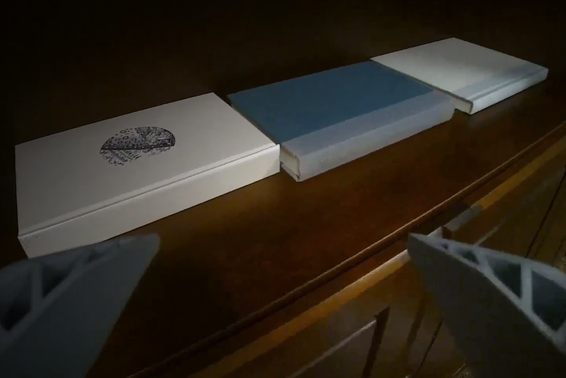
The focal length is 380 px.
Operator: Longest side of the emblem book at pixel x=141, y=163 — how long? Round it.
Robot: approx. 23 cm
